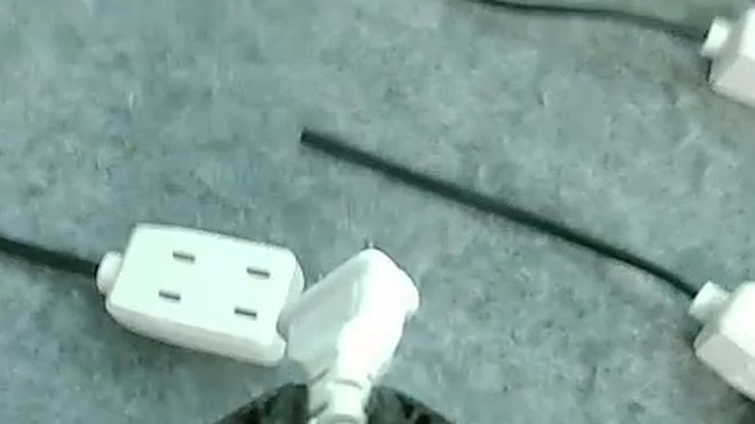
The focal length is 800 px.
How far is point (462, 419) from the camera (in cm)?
22.7
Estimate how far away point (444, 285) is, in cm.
24.1
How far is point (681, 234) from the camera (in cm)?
25.2
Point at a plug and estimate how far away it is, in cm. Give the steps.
Position in the image: (209, 293)
Opposite edges: (185, 346), (210, 233)
Size in the image = sqrt((210 - 185)^2 + (346 - 233)^2) = 116 px
Physical size ≈ 3.1 cm
Distance from the camera = focal length * physical size / size in the image = 800 * 3.1 / 116 = 21.4 cm
